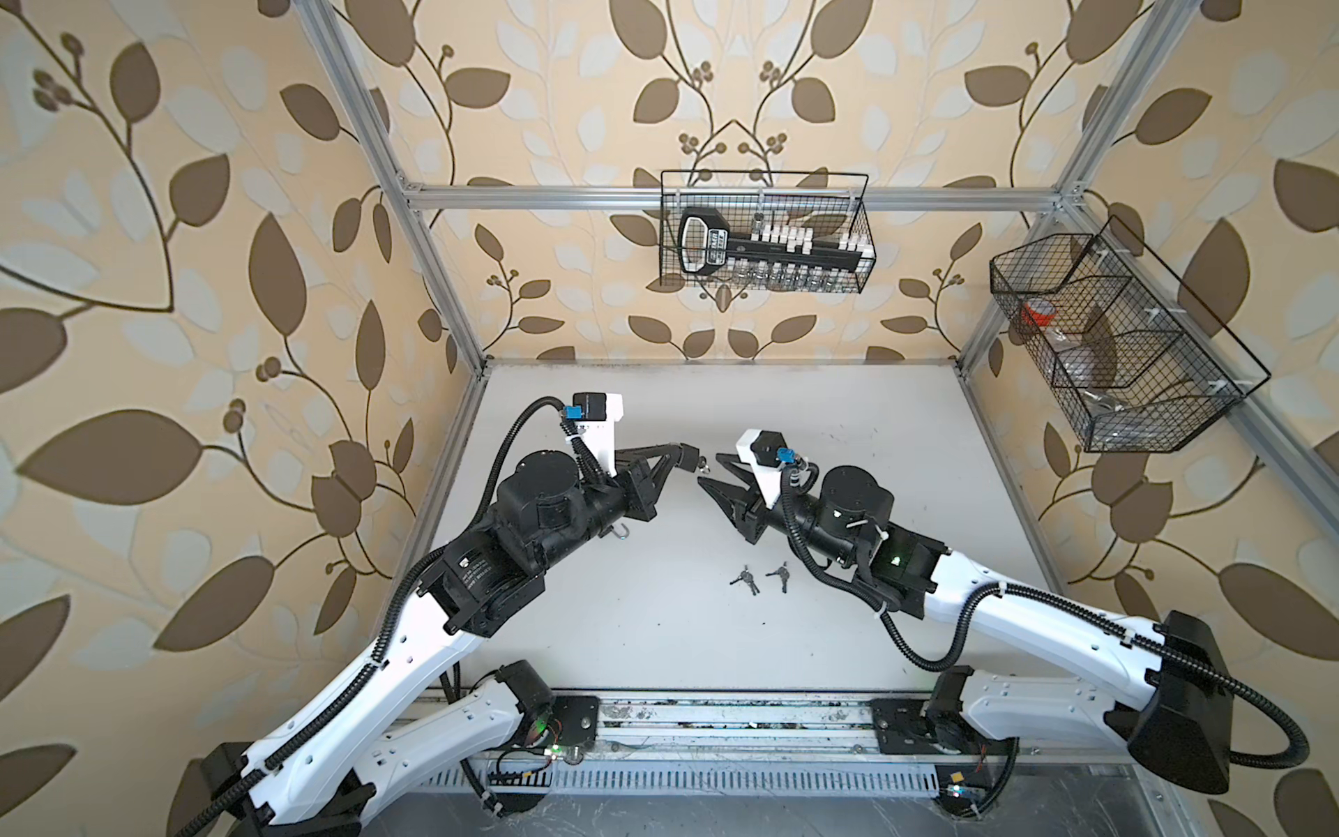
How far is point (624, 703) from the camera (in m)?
0.778
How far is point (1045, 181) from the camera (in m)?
0.922
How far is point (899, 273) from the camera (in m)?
1.074
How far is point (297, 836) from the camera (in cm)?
38.8
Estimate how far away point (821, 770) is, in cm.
71.9
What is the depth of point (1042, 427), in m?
1.008
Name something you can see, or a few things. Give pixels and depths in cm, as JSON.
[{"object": "aluminium base rail", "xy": [692, 727], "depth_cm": 76.1}, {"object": "side wire basket black", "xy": [1135, 363], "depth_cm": 74.3}, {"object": "back wire basket black", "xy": [721, 231], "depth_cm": 84.0}, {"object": "red cap in basket", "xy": [1041, 310], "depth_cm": 89.3}, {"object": "black tool rack with sockets", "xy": [771, 256], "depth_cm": 86.6}]
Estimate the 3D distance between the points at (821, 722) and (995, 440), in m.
0.739
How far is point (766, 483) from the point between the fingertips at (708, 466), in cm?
9.2
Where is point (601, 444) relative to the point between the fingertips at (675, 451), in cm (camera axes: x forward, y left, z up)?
-8.0, 7.7, 1.3
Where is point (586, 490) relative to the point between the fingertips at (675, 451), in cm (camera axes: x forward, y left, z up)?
-11.3, 8.6, -3.1
